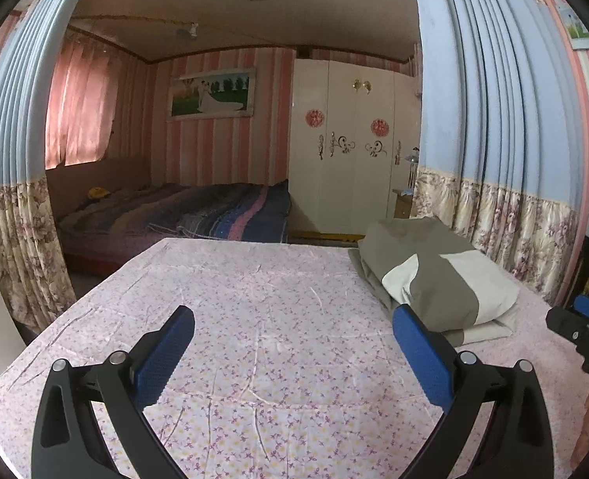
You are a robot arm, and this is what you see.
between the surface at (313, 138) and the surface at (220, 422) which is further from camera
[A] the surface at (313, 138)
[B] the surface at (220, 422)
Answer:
A
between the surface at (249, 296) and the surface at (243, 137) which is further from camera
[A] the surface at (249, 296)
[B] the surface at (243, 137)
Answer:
B
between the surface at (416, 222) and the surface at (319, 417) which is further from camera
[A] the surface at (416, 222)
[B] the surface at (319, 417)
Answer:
A
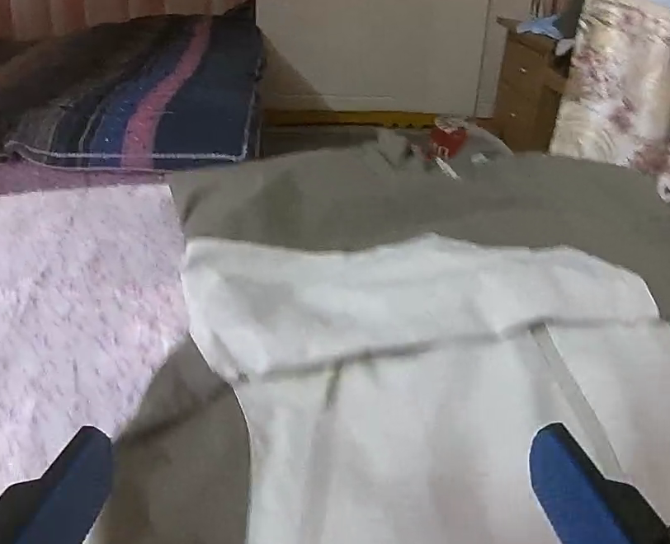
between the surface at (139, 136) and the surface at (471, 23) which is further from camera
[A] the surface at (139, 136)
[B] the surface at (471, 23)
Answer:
B
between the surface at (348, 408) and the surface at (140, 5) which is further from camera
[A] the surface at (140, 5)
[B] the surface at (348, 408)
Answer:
A
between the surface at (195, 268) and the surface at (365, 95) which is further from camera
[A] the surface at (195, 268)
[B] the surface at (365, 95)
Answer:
B
